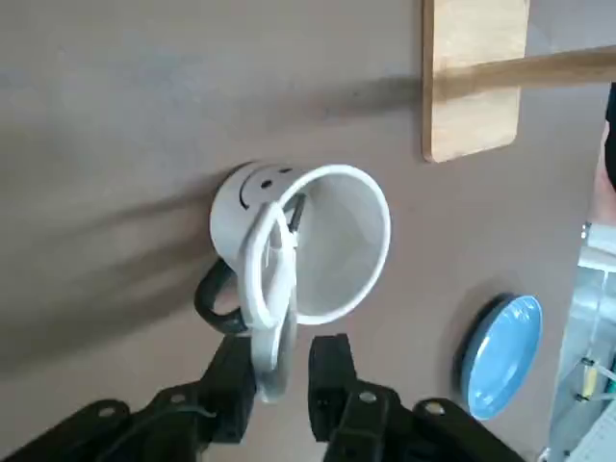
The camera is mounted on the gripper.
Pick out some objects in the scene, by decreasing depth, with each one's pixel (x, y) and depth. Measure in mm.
blue bowl: [500, 352], 576 mm
wooden cutting board: [458, 34], 346 mm
wooden stick: [597, 64], 283 mm
white mug: [344, 233], 265 mm

